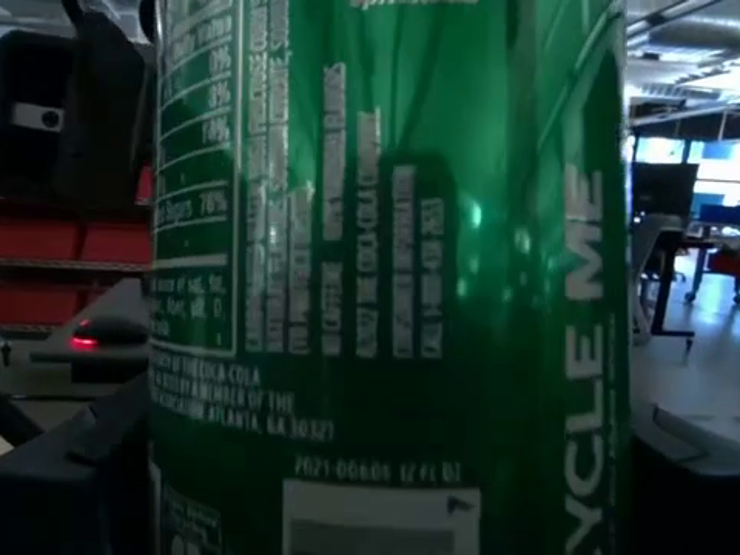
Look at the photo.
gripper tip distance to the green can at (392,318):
5.5 cm
